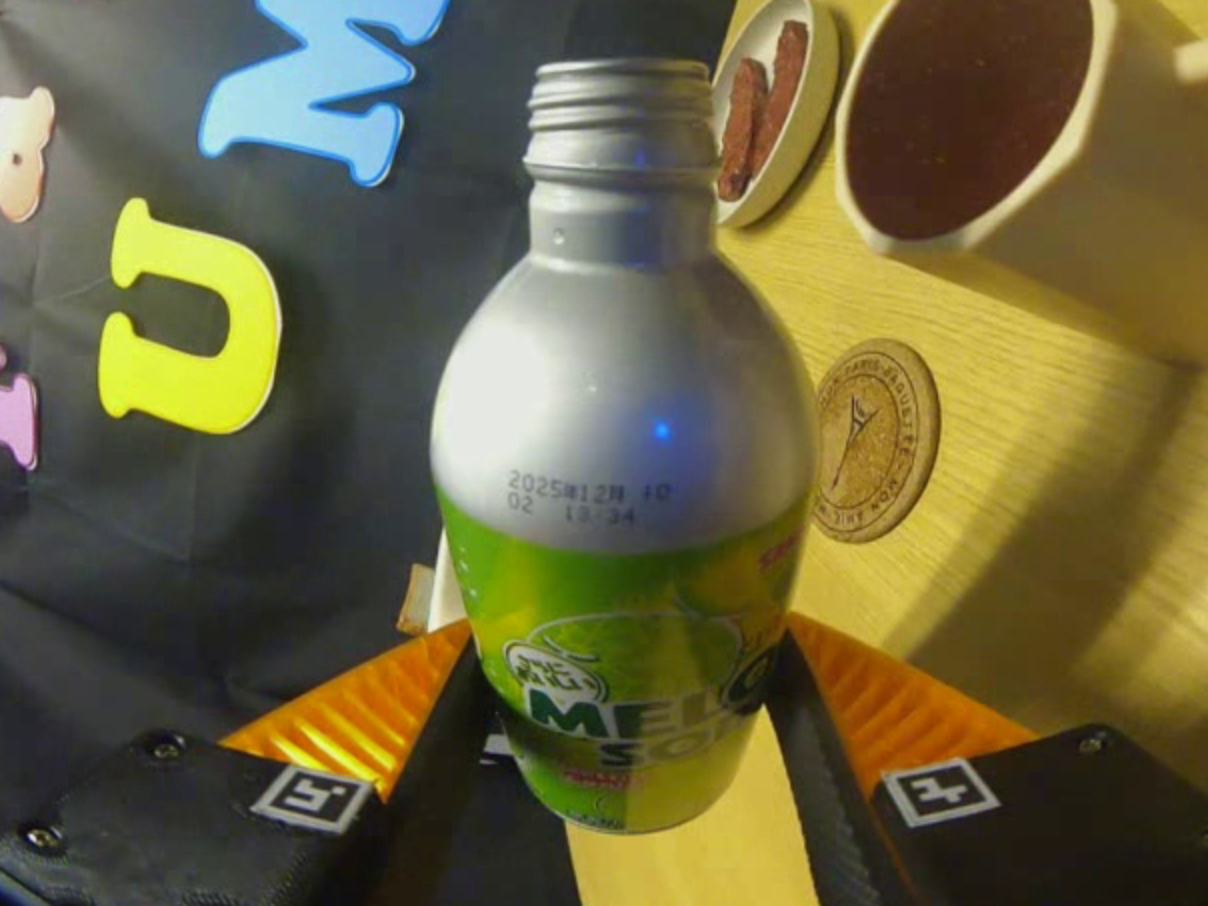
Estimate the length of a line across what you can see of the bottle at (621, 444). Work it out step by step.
Physical span: about 5.8 cm
Edges: (435, 479), (811, 410)
Span in pixels = sqrt((811 - 435)^2 + (479 - 410)^2) = 382 px
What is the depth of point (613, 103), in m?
0.083
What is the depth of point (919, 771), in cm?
6.9
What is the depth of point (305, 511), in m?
0.733
